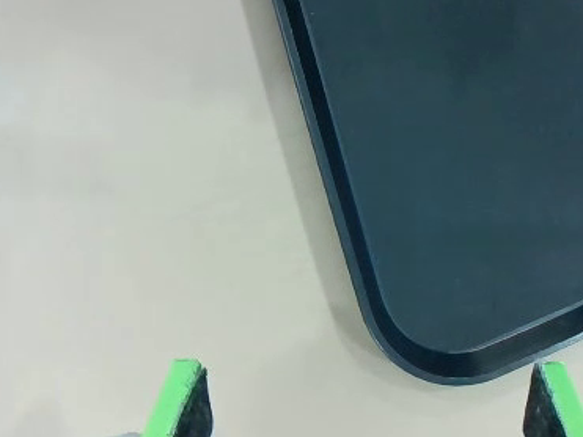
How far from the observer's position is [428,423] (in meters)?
0.29

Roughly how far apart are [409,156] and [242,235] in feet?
0.29

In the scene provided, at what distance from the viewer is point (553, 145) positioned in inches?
11.02

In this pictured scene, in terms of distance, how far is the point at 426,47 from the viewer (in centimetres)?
26.9

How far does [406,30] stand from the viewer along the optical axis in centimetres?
26.7

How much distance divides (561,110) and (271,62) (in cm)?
15.8

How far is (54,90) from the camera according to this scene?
254 millimetres

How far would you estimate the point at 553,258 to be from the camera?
284mm

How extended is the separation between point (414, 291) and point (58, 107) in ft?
0.65

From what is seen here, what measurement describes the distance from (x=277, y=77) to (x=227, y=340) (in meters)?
0.13

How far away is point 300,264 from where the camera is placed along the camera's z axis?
0.895 feet

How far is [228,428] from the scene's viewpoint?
27.4cm

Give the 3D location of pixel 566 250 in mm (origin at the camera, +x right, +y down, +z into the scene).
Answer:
(150, 18, 284)

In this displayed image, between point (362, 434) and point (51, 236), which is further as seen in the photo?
point (362, 434)

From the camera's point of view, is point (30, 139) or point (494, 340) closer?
point (30, 139)

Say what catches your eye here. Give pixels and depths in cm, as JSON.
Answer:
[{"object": "tray", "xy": [494, 93], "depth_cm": 27.4}]

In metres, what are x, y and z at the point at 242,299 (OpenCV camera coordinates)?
(-0.024, 0.039, 0.271)
